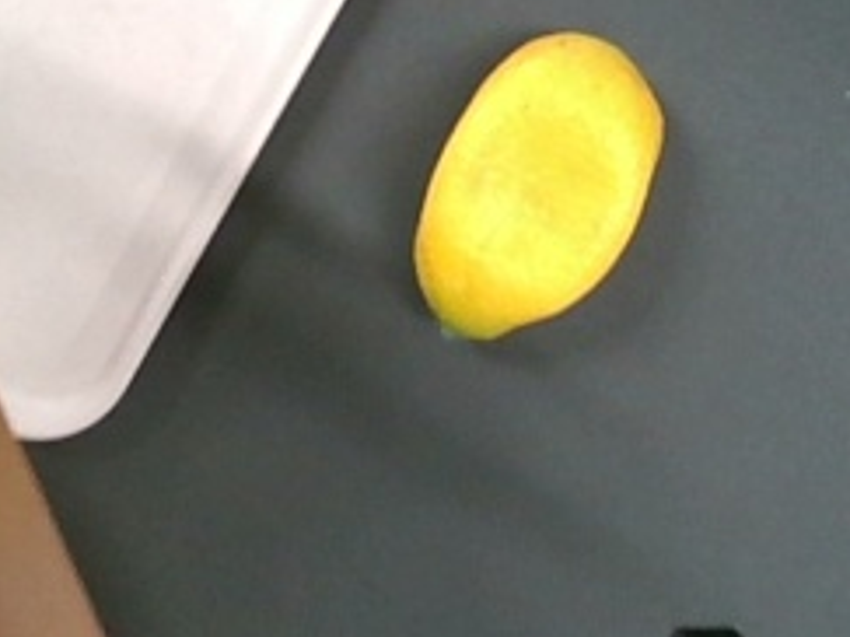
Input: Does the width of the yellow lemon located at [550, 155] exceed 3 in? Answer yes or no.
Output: no
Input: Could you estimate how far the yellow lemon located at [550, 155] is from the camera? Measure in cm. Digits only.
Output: 34.6
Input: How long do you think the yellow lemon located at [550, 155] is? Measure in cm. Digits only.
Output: 8.5
